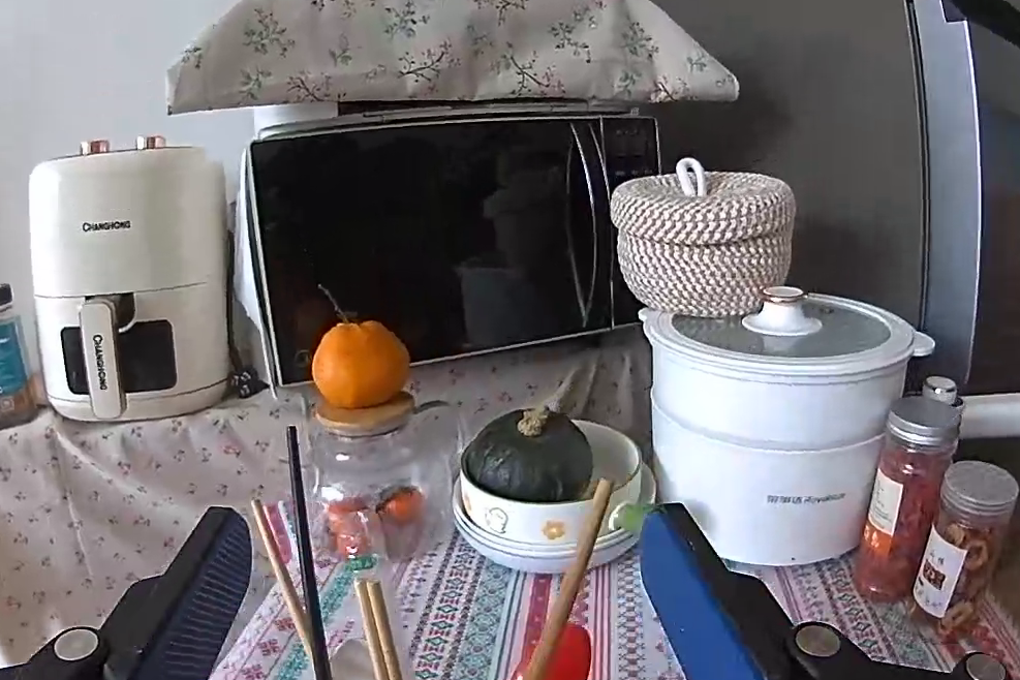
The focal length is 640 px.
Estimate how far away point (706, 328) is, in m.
0.485
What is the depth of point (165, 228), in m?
0.604
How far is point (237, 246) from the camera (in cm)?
66.3
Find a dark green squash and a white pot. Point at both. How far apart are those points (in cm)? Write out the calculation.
Dark green squash: at (527, 453), depth: about 48.3 cm
White pot: at (768, 406), depth: about 39.6 cm
Gap across the image: about 16.3 cm
Depth gap = 48.3 - 39.6 = 8.7 cm
Total distance = sqrt(gap across the image^2 + depth gap^2) = sqrt(16.3^2 + 8.7^2) = 18.5 cm
